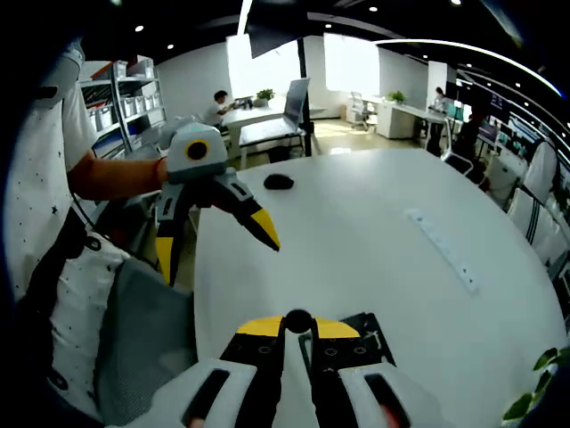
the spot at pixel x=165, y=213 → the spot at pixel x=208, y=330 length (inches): 9.1
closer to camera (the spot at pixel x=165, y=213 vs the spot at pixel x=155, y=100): spot at pixel x=165, y=213
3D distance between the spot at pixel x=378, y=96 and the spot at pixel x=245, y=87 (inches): 135.8
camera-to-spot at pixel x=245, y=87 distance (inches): 120.7
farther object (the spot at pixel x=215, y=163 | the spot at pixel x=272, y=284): spot at pixel x=272, y=284
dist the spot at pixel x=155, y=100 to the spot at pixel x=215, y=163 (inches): 119.4
